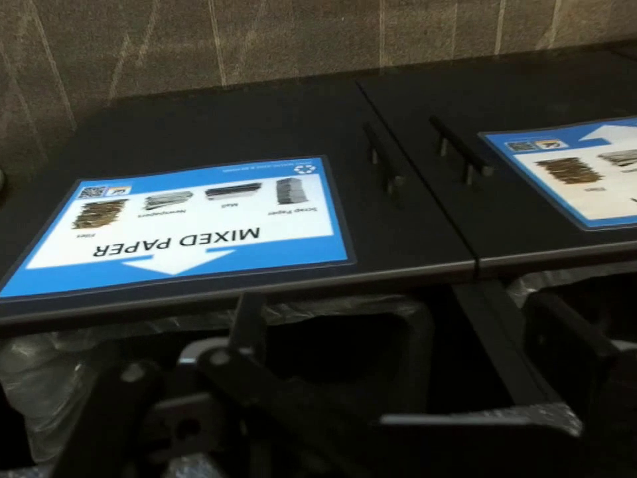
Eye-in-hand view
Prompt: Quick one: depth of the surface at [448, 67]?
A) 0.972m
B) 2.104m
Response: A) 0.972m

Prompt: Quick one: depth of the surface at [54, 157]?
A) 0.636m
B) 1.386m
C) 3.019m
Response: A) 0.636m

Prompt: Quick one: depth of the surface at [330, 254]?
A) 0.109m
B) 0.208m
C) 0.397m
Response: C) 0.397m

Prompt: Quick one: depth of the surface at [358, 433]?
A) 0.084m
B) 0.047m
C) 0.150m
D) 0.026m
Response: A) 0.084m

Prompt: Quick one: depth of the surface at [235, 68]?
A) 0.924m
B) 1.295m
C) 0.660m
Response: A) 0.924m

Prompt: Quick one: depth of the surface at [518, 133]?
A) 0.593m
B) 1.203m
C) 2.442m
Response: A) 0.593m

